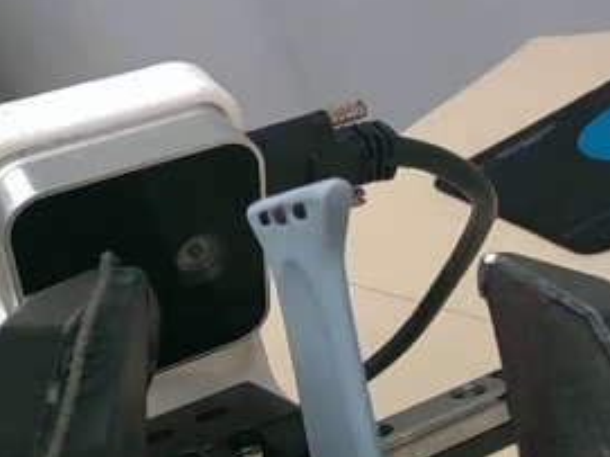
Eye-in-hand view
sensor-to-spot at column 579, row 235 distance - 20.2 in.
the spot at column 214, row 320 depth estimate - 5.8 in.
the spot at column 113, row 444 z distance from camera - 2.6 in.
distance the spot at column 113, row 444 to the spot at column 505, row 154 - 24.4 in.
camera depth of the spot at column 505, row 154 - 26.0 in.
